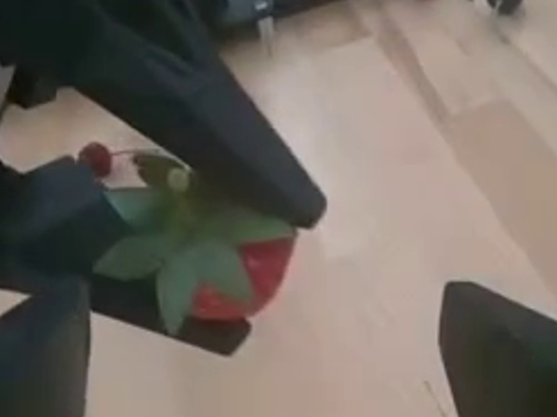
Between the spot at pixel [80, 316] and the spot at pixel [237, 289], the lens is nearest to the spot at pixel [80, 316].
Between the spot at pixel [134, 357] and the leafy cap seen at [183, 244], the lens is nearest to the leafy cap seen at [183, 244].
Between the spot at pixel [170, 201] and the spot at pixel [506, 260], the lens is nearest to the spot at pixel [170, 201].
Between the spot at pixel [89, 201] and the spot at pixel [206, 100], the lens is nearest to the spot at pixel [206, 100].
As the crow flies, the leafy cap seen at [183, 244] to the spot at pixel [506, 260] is 27.1 cm.
